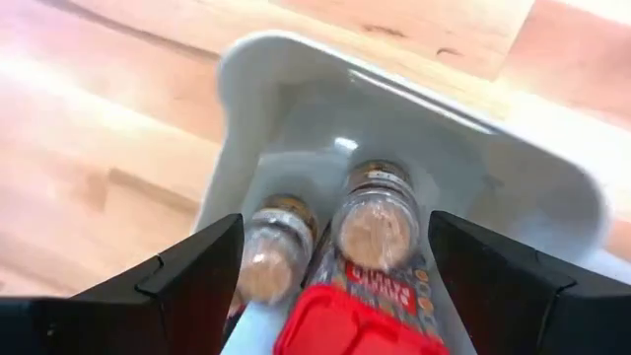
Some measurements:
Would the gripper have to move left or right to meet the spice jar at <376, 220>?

right

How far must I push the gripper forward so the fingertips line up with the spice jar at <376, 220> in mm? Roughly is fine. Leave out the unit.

23

